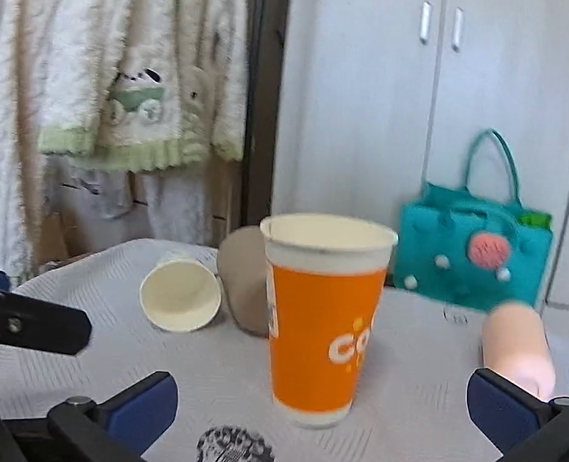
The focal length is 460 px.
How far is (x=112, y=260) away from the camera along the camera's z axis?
1.740 feet

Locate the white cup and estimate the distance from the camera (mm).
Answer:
(178, 293), 404 mm

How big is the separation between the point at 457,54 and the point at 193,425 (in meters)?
0.899

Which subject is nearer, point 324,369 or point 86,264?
point 324,369

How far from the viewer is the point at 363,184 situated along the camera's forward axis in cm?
102.3

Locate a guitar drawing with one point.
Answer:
(224,459)

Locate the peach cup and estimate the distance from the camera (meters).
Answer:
(516,342), 0.322 meters

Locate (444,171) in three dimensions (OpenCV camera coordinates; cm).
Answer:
(34.6, -13.3, 96.0)

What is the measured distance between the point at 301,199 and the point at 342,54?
1.137 feet

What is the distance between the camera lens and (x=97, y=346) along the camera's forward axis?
0.365 metres

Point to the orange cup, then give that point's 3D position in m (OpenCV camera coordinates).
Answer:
(325, 323), at (0.024, 0.054, 0.267)

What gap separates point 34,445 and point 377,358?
345mm

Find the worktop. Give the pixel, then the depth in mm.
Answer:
(409, 435), 290 mm

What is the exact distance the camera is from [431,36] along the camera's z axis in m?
0.896

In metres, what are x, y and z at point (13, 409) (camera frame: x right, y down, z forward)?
(-0.193, 0.119, 0.267)

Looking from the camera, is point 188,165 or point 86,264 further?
point 188,165

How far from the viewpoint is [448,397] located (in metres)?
0.335

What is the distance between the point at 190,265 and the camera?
1.291ft

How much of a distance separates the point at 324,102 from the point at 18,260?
769mm

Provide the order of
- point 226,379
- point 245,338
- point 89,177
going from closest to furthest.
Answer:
point 226,379, point 245,338, point 89,177

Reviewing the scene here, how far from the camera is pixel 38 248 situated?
968 millimetres

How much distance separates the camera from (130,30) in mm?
744
